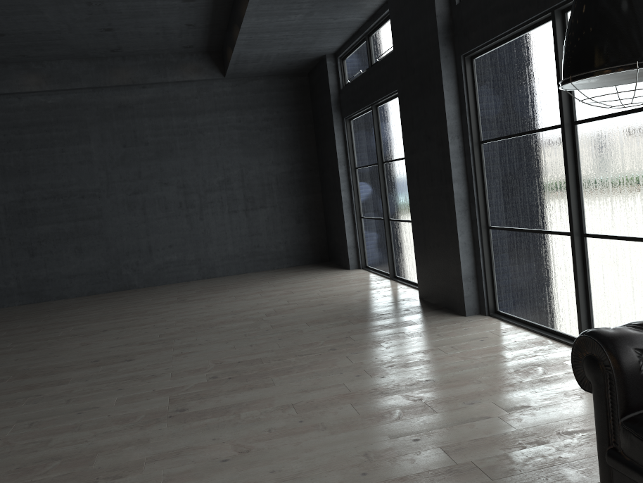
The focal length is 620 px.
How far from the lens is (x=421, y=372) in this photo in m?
4.85

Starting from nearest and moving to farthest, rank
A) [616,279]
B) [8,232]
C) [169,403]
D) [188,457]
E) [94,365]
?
[188,457] → [616,279] → [169,403] → [94,365] → [8,232]

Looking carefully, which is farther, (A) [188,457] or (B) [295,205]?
(B) [295,205]

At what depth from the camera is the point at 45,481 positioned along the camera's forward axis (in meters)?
3.69

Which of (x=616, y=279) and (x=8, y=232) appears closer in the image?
(x=616, y=279)

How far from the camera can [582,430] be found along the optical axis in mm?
3486

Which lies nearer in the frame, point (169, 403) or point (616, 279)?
point (616, 279)

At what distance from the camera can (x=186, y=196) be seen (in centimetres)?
1210

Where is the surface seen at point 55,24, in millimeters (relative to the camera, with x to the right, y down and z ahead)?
(-3899, -3189, 9195)

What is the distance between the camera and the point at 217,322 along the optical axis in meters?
7.79

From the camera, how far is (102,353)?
6.83 m

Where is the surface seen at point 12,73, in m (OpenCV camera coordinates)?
(-5.50, -2.99, 11.16)

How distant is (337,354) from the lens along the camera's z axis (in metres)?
5.67

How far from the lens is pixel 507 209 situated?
5941 millimetres

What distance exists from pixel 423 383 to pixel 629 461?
2217 millimetres

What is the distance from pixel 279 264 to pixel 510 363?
809 cm

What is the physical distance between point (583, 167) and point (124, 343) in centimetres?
522

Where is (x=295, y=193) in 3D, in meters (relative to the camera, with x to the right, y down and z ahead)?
(-0.52, -0.96, 12.55)

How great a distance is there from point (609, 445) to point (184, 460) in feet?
7.77

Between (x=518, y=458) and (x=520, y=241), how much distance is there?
290cm

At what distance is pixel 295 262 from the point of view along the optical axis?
12630 mm

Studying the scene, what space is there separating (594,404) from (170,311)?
7212 millimetres

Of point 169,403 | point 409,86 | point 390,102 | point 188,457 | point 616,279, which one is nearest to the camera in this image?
point 188,457
